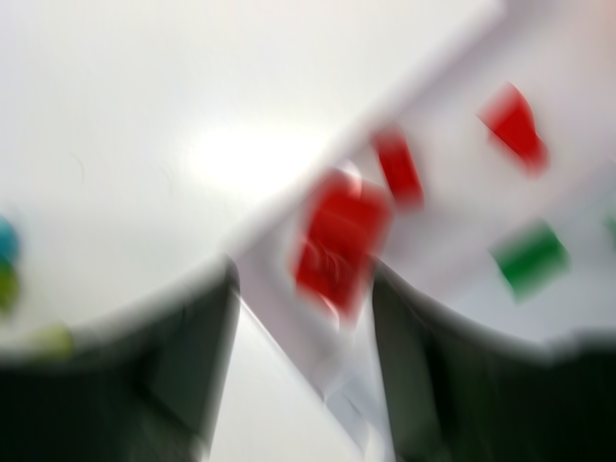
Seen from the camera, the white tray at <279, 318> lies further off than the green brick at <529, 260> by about 40mm.
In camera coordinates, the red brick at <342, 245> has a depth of 171mm.
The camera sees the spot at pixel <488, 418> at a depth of 54mm.
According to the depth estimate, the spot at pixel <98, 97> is 272mm from the camera.
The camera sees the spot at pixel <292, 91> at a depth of 229mm.
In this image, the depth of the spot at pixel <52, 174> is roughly 297mm.
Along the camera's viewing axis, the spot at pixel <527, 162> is 185mm out.
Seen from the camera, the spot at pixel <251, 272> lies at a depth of 236mm.
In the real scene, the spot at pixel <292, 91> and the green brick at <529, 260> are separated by 162mm, point to point.
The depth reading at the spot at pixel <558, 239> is 194mm.
